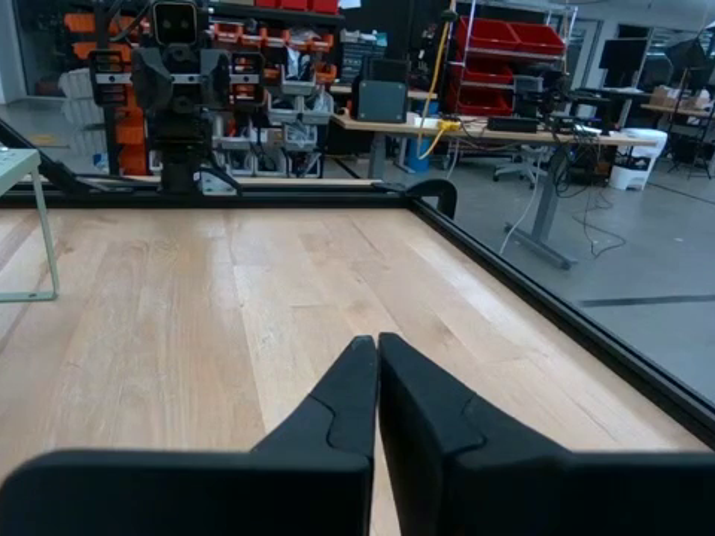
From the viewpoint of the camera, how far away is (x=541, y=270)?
2.92 meters

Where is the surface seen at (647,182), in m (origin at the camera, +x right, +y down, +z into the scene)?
(3.058, -0.908, 5.306)

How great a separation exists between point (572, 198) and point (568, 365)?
446.9cm

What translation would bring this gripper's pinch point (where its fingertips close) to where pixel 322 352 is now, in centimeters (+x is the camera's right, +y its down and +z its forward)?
(-3.3, 5.2, 29.6)

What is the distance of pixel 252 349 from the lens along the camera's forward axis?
1.309ft

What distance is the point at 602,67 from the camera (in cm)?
433.9

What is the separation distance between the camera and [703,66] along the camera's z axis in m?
4.47

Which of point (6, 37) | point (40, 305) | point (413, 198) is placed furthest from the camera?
point (6, 37)

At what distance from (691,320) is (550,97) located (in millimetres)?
1949

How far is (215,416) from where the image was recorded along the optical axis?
0.32m

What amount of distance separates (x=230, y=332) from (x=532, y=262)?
284.1 cm

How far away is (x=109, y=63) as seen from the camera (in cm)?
49.9

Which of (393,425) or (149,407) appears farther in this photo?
(149,407)

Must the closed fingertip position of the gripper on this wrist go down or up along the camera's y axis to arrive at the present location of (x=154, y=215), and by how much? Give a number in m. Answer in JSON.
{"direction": "up", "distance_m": 0.096}

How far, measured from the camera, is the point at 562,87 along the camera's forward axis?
375.9cm

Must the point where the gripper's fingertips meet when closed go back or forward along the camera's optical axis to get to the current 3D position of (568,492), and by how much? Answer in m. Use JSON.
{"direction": "back", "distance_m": 0.073}

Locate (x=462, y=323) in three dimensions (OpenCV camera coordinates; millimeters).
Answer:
(100, 54, 475)

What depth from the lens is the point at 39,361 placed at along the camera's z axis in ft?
1.16

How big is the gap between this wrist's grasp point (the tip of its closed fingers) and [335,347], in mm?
309

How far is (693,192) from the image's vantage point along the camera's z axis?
16.787 ft

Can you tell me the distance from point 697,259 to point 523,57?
188.8 centimetres

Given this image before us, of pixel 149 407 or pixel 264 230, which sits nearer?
pixel 149 407

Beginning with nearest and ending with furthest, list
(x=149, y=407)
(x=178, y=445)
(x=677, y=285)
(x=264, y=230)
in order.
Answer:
(x=178, y=445) < (x=149, y=407) < (x=264, y=230) < (x=677, y=285)

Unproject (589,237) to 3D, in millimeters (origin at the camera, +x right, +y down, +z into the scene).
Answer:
(1650, -218, 3565)

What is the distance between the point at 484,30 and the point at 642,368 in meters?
3.79

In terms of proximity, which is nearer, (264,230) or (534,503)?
(534,503)

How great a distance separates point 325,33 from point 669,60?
3638 millimetres
